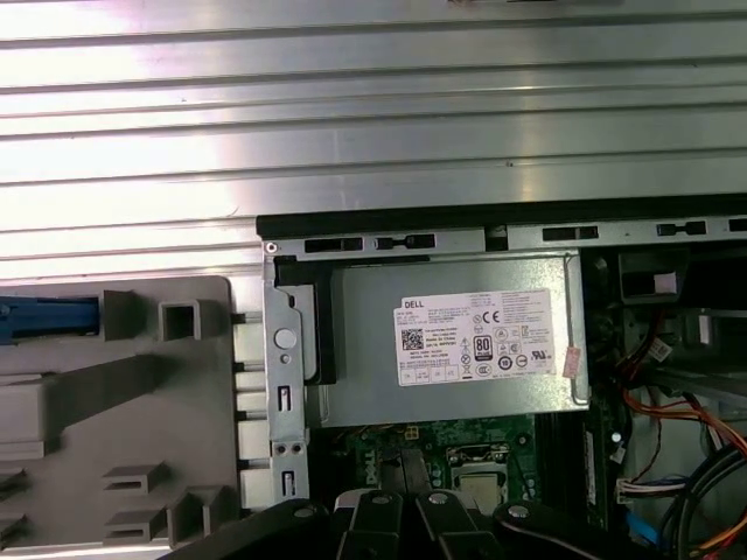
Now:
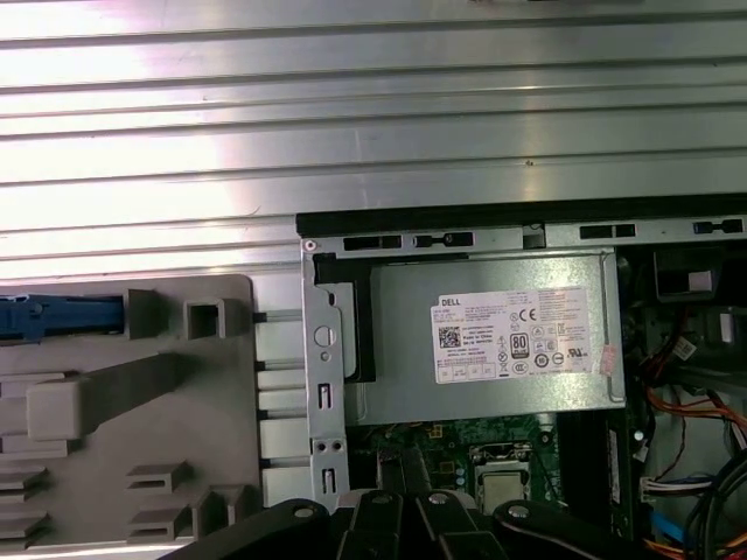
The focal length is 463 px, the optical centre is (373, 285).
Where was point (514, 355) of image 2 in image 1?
[477, 357]
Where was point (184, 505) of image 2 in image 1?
[161, 506]
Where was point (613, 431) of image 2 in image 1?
[589, 432]
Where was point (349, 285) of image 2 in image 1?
[310, 287]
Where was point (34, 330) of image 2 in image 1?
[3, 332]
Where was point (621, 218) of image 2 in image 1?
[585, 220]
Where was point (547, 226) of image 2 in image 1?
[510, 228]
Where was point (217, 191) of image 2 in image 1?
[196, 193]
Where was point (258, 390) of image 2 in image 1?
[236, 391]
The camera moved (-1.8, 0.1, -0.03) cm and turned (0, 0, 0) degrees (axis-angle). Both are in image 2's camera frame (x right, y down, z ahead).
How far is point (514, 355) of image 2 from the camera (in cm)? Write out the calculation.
Match in image 1: (477, 357)
Lens distortion: small
Without the rotation = (477, 357) rotated by (0, 0, 0) degrees = (477, 357)
Parallax in x = 477 - 514 = -37 px
Pixels from centre = 477 - 373 = 104 px
Depth = (focal length · move right - pixels from centre · move ahead) / parallax = (463 · (-1.8) - 104 · (-0.03)) / (-37) = (-833.4 - (-3.12)) / (-37) = -830.28 / (-37) = 22.4 cm
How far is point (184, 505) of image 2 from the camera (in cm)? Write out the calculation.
Match in image 1: (161, 506)
Lens distortion: small
Without the rotation = (161, 506) rotated by (0, 0, 0) degrees = (161, 506)
Parallax in x = 161 - 184 = -23 px
Pixels from centre = 161 - 373 = -212 px
Depth = (focal length · move right - pixels from centre · move ahead) / parallax = (463 · (-1.8) - (-212) · (-0.03)) / (-23) = (-833.4 - 6.36) / (-23) = -839.76 / (-23) = 36.5 cm
